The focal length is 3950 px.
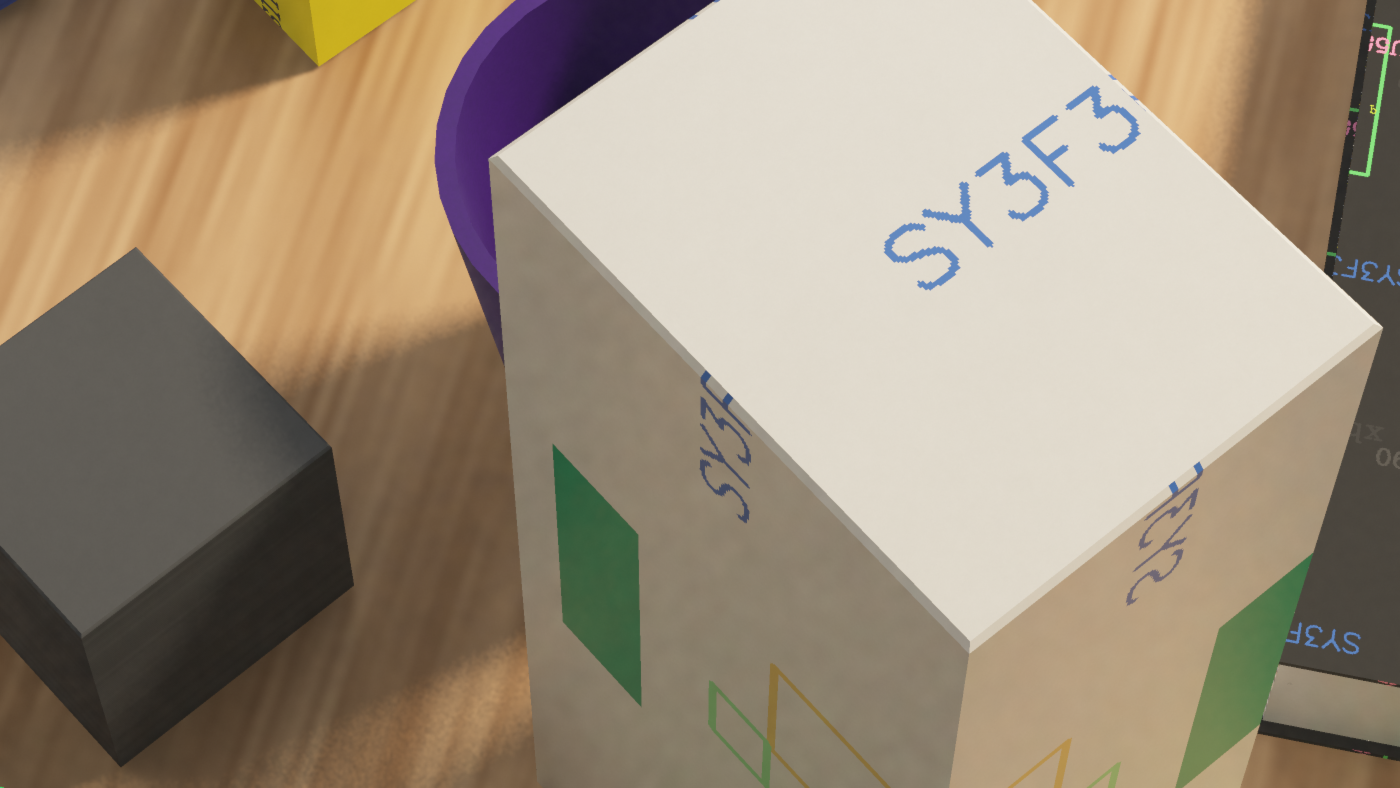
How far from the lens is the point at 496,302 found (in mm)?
574

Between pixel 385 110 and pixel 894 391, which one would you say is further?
pixel 385 110

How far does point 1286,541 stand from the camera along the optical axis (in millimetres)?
481

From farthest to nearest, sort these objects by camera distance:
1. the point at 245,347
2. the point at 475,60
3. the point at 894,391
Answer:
the point at 245,347, the point at 475,60, the point at 894,391

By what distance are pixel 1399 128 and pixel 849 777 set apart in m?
0.204

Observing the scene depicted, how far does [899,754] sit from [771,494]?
39mm

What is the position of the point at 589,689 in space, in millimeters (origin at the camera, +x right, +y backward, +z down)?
(-16, -555, 42)

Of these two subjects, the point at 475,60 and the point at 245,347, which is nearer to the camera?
the point at 475,60

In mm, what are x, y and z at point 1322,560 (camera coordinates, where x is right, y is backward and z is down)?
(95, -602, 25)

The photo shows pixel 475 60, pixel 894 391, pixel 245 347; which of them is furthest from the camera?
pixel 245 347

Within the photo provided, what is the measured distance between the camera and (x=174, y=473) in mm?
585

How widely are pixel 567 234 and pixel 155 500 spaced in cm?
15.2

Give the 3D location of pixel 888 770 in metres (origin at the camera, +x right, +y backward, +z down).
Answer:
(0.022, -0.470, 0.045)

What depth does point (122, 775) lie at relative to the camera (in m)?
0.612

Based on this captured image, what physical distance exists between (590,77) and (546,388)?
0.131 m

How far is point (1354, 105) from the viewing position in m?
0.672

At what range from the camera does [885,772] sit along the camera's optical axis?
18.55 inches

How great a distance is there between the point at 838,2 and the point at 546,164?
0.041 m

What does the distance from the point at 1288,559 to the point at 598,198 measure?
10.1cm

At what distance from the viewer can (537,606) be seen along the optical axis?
0.551 meters

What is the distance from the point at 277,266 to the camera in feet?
2.156

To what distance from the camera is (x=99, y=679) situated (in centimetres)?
58.5
